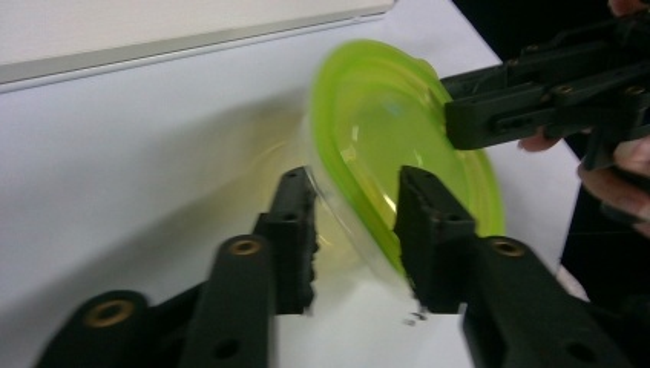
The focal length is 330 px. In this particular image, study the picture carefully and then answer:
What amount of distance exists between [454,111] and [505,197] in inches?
6.65

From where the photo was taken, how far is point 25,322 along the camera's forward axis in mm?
98

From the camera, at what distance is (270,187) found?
0.538ft

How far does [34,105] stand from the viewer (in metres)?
0.125

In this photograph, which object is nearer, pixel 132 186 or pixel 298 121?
pixel 132 186

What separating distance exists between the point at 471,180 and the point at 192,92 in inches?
5.68

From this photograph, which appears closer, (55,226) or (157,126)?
(55,226)

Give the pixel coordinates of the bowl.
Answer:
(399,146)

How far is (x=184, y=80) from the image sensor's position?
0.166m

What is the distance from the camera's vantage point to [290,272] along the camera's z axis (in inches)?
2.95

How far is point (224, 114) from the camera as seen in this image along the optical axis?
6.65 inches

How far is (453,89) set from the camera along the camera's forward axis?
0.562 ft

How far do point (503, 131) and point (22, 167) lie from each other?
18.7 cm

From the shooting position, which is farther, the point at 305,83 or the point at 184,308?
the point at 305,83

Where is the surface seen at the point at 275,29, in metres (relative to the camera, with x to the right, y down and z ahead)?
(-0.032, -0.097, 0.209)

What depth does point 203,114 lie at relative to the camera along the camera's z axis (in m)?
0.163

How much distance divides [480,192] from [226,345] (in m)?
0.148

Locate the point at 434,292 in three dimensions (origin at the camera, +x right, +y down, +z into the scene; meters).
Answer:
(0.024, 0.024, 0.074)
